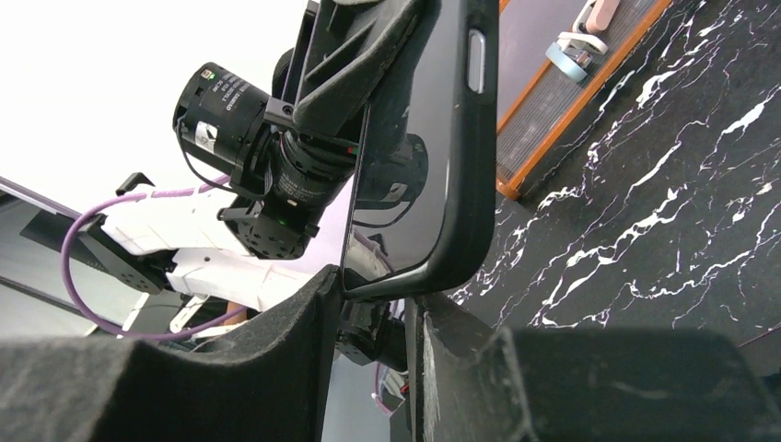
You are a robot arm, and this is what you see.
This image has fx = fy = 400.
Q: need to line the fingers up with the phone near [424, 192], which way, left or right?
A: Right.
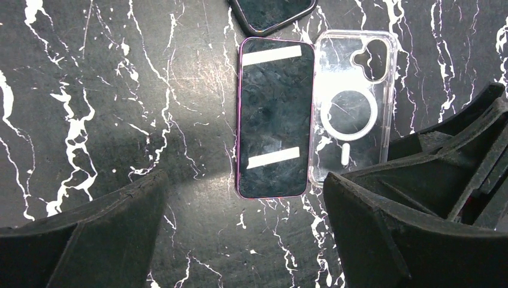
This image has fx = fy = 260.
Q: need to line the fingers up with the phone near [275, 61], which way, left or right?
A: Right.
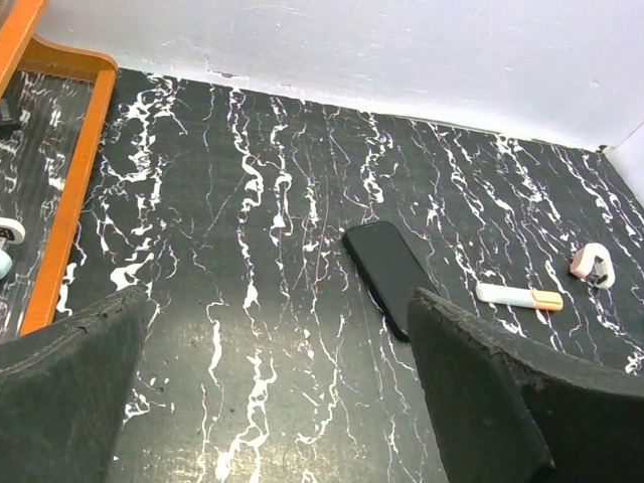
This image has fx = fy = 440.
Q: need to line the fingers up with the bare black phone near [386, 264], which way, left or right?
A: Right.
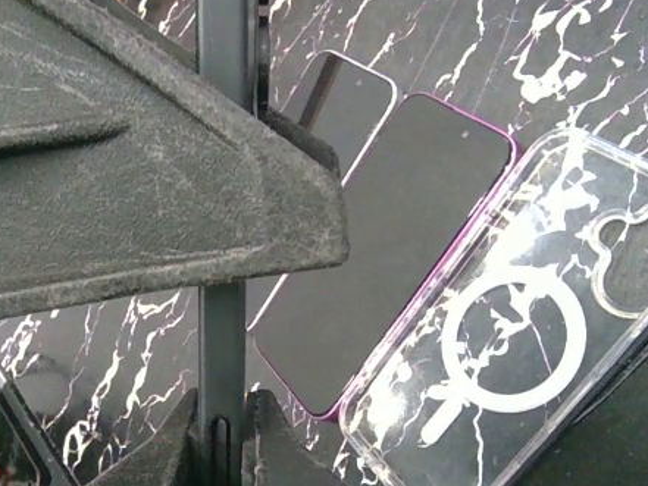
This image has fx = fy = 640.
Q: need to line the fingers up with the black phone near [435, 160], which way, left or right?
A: Right.
